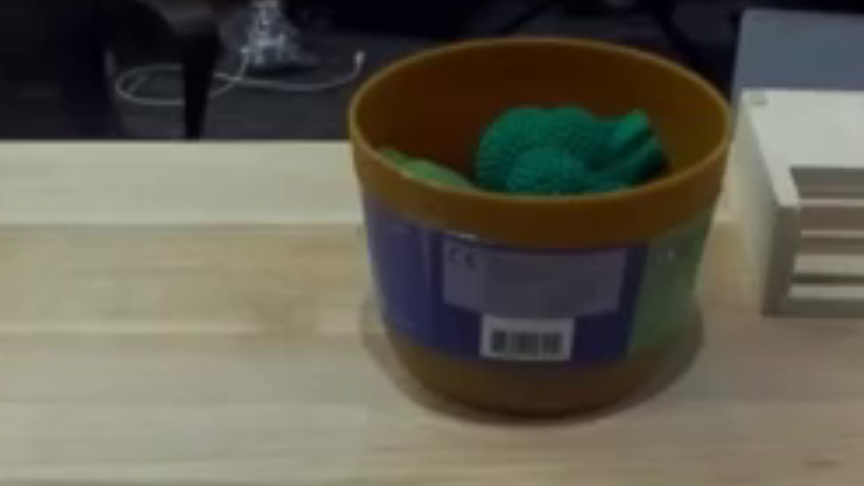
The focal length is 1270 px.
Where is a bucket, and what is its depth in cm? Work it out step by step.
Position in the image: (533, 288)
Edge pixels: (369, 227), (708, 227)
Size in pixels = 708 - 369 = 339 px
True size ≈ 11.8 cm
Depth = focal length * true size / size in pixels = 1270 * 11.8 / 339 = 44.2 cm
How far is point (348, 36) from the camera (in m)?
3.106
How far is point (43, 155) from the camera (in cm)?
65.3
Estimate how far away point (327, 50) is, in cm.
304.8
